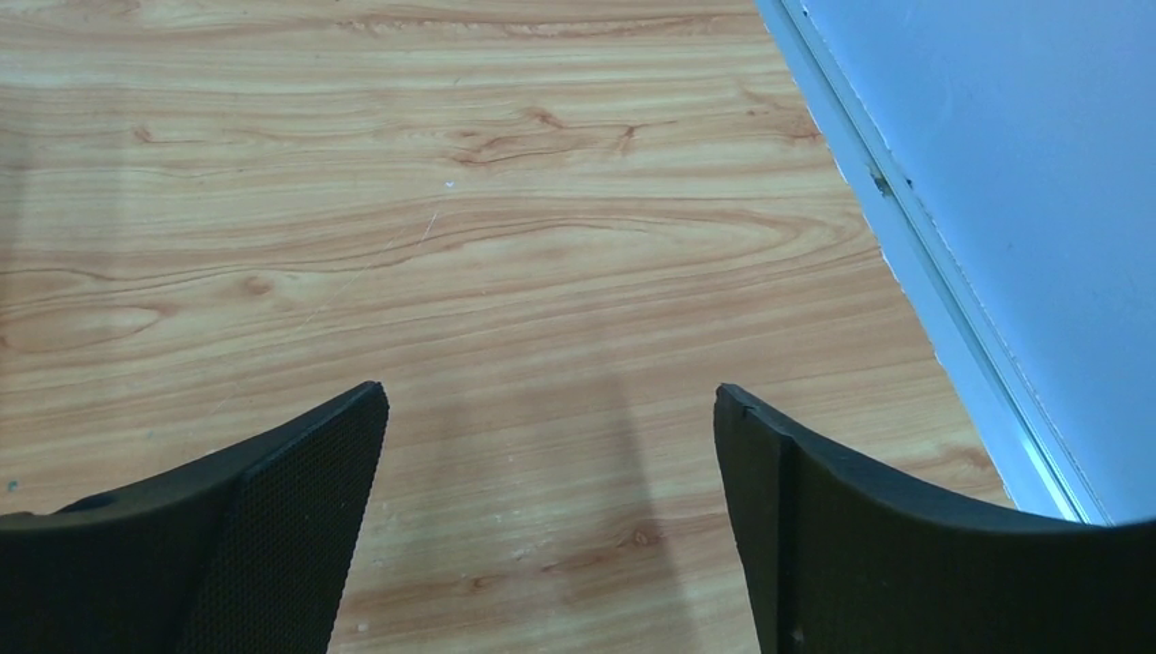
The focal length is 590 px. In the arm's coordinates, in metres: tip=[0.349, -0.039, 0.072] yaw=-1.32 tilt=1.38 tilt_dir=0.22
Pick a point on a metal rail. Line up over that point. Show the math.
Metal rail: at (941, 273)
Going straight down, the gripper lands at: (527, 461)
Error right in the picture ≈ 0.227 m
Error up in the picture ≈ 0.128 m
Picture right, in the arm's axes = (cos(yaw), sin(yaw)) = (cos(-1.32), sin(-1.32)) = (0.248, -0.969)
Picture up, in the arm's axes = (-sin(yaw), cos(yaw)) = (0.969, 0.248)
Move = error right · picture right + error up · picture up = 0.227 · (0.248, -0.969) + 0.128 · (0.969, 0.248) = (0.180, -0.188) m
Goal = tip + move = (0.349, -0.039) + (0.180, -0.188) = (0.529, -0.227) m
Length of the move = √(0.180² + (-0.188)²) = 0.260 m
Lined up before the move (within 0.02 m)? 0.260 ≥ 0.02, so no
